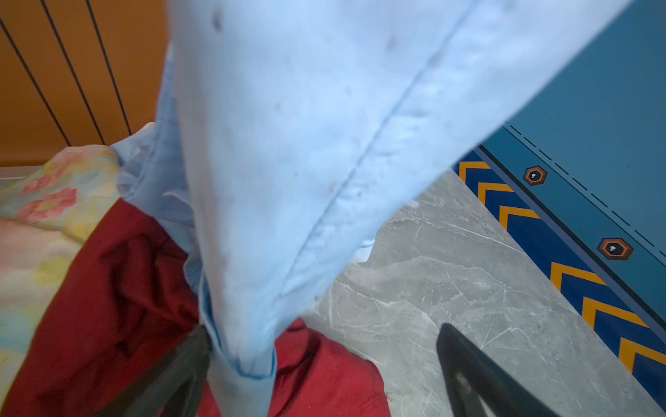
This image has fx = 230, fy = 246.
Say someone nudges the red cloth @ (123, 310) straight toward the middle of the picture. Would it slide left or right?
right

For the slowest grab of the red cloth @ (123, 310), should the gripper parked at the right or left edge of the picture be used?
right

